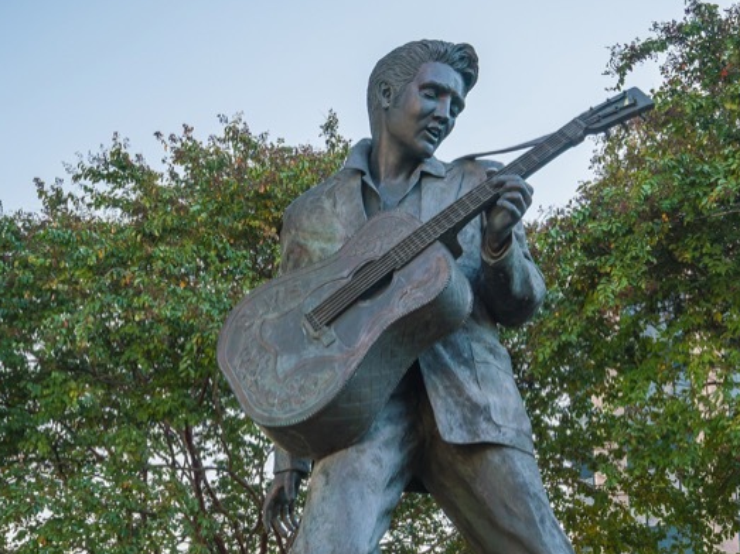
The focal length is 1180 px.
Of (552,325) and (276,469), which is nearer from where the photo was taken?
(276,469)

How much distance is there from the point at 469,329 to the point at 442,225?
1.31 feet

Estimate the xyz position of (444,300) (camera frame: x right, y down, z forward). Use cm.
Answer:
(22, 7, 350)

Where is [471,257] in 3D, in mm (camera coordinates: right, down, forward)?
(340, -62, 3920)

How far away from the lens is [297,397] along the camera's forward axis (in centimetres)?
350

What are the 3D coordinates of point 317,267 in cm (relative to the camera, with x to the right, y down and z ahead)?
(-16, -3, 380)

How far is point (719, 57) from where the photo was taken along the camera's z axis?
40.8 ft

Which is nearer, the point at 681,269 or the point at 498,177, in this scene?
the point at 498,177

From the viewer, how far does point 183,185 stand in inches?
595

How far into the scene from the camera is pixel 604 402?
43.1ft

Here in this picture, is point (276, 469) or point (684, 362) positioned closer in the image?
point (276, 469)

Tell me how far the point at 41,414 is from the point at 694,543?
7699mm

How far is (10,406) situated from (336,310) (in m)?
11.8

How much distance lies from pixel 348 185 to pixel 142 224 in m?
10.7

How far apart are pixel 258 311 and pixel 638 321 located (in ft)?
30.2

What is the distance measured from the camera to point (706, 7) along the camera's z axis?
12.8m

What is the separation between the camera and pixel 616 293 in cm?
1178

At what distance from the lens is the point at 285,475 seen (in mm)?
3952

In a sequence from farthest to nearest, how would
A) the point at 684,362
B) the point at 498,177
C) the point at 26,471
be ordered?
the point at 26,471 → the point at 684,362 → the point at 498,177

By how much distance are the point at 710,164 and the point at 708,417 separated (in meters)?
2.42

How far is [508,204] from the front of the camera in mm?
3704

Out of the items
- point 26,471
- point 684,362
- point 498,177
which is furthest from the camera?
point 26,471

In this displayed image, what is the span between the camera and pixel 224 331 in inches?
151
